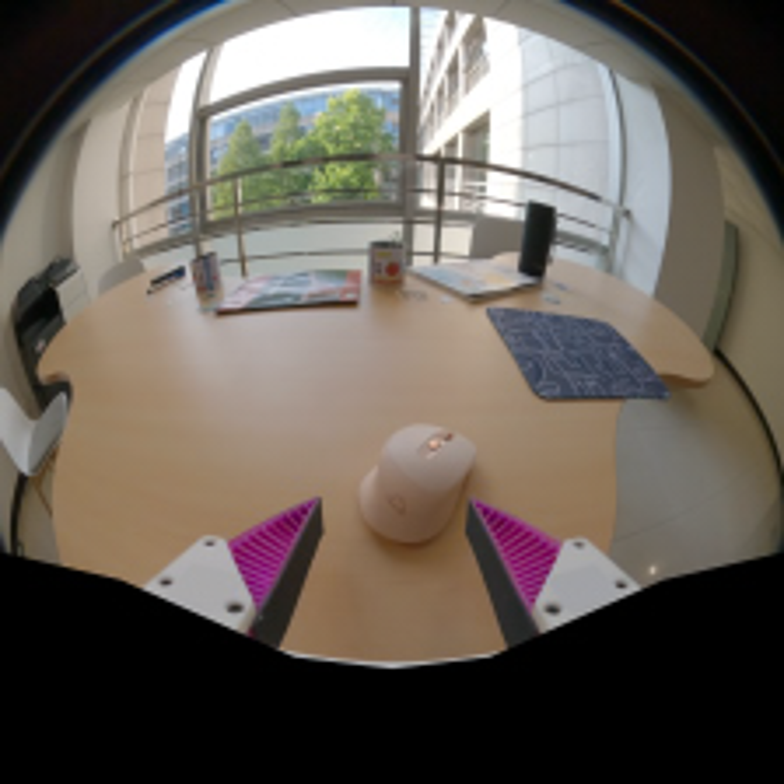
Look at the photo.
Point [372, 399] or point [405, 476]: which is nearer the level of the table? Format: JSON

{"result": "point [372, 399]"}

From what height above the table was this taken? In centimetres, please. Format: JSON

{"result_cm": 21.3}

